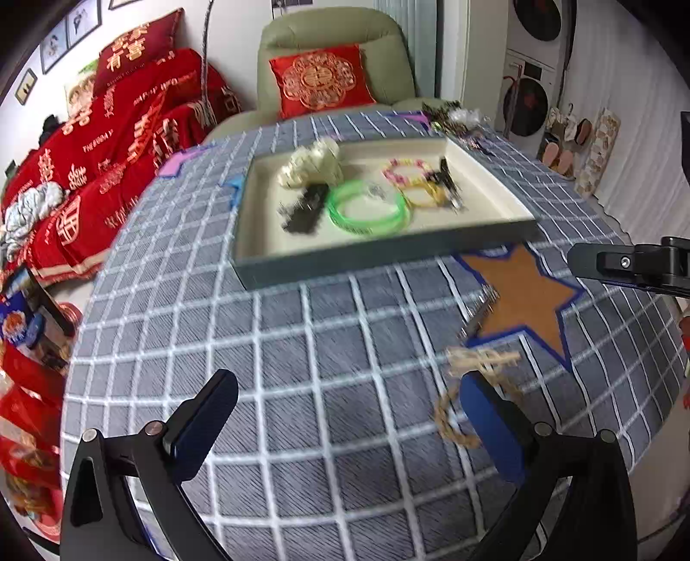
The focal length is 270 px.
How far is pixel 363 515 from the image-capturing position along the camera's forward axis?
11.2 cm

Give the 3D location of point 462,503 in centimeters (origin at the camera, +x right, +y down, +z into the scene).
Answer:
(6.7, 12.2, 11.0)

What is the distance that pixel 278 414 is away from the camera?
15.2cm

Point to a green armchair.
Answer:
[332, 39]

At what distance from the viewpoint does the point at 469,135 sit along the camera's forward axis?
1.400ft

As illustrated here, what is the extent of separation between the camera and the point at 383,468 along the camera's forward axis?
0.424ft

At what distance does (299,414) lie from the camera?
0.152 m

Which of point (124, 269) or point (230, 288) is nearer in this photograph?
point (230, 288)

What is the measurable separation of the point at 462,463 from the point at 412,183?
28.3 cm

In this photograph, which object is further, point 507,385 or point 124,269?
point 124,269

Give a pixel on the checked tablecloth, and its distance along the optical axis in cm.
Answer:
(327, 370), 16.9 cm

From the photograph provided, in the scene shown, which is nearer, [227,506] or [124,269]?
[227,506]

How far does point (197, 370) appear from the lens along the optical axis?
0.557 feet

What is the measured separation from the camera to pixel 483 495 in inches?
4.36

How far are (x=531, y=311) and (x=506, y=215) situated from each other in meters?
0.132

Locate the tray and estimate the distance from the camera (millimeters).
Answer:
[380,258], 210 millimeters

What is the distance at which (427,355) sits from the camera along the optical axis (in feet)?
0.561

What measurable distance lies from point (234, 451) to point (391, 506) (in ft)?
0.331

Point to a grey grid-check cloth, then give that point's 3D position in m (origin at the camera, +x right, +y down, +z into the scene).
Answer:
(301, 388), at (-0.030, 0.060, 0.162)

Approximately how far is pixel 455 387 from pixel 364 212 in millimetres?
187

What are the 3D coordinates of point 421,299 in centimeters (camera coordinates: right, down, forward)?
(5.6, 0.3, 19.9)
